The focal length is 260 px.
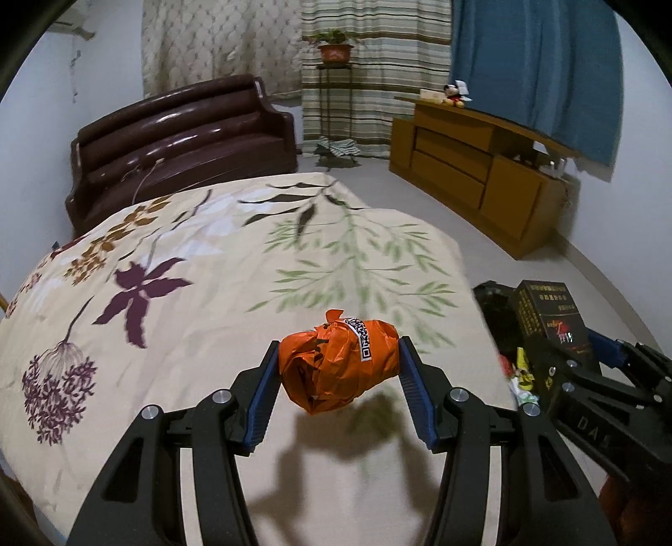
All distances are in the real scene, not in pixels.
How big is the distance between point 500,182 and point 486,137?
10.09 inches

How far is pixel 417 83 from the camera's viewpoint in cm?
167.7

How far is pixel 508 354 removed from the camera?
1.221ft

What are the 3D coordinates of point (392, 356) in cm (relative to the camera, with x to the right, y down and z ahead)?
(2.2, 3.2, 10.5)

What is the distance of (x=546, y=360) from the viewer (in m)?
0.104

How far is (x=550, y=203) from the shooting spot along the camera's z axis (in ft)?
3.227

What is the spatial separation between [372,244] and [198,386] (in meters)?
0.203

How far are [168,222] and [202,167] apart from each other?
1.510 metres

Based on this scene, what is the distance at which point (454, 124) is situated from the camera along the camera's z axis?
120.0 centimetres

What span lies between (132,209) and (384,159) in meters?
2.316

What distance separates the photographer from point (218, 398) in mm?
72

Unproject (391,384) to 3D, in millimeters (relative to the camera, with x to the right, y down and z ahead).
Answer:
(33, 65, 154)

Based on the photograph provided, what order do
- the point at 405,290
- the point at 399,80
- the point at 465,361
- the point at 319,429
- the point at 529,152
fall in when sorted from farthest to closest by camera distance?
the point at 399,80
the point at 529,152
the point at 405,290
the point at 465,361
the point at 319,429

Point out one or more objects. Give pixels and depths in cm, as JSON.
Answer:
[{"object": "crumpled orange wrapper", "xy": [338, 366], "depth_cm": 9.3}, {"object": "bed", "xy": [202, 261], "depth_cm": 24.3}]

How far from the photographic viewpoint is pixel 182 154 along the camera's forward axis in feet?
5.335

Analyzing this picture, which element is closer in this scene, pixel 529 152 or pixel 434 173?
pixel 529 152

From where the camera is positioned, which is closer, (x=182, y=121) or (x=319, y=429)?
(x=319, y=429)

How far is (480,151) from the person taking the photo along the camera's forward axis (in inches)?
44.98
